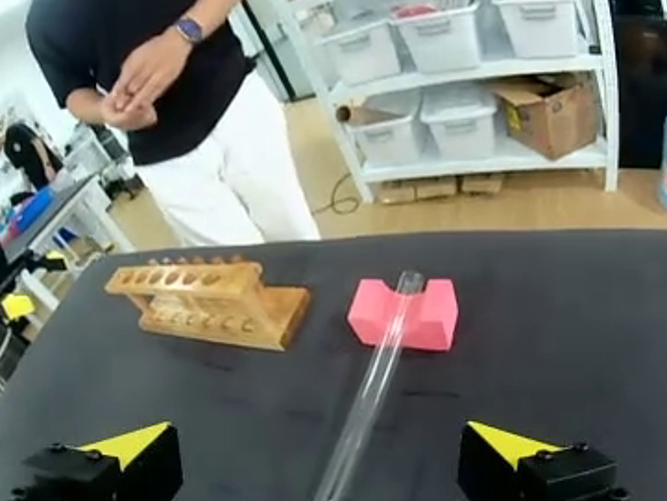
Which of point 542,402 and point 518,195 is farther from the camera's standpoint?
point 518,195

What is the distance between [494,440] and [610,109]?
5.028ft

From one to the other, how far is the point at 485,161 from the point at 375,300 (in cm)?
134.3

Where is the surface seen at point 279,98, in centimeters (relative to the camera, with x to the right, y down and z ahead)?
(-52.3, -151.3, 365.4)

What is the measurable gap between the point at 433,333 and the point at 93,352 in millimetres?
485

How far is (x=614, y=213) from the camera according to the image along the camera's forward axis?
1.206 m

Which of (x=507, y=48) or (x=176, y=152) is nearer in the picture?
(x=176, y=152)

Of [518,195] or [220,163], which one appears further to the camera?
[518,195]

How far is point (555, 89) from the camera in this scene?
1207 millimetres

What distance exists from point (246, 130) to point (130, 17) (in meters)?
0.372

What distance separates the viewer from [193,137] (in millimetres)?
779

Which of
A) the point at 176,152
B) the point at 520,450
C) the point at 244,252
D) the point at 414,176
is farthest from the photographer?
the point at 414,176

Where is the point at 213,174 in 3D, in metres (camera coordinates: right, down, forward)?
(-0.274, -0.178, 0.860)

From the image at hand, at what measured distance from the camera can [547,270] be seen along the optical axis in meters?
0.312

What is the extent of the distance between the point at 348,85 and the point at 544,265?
1316mm

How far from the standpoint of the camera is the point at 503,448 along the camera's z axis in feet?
0.253

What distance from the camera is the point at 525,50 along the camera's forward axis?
1.095m

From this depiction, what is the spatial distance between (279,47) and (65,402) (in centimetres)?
358.8

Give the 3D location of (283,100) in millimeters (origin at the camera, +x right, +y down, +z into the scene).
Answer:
(-485, -1488, 3648)

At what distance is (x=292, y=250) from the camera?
47.3cm

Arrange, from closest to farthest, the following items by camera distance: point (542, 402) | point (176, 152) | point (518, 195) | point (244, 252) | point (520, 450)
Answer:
point (520, 450)
point (542, 402)
point (244, 252)
point (176, 152)
point (518, 195)

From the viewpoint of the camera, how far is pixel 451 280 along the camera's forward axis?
34.9cm

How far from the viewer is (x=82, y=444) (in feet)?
1.174
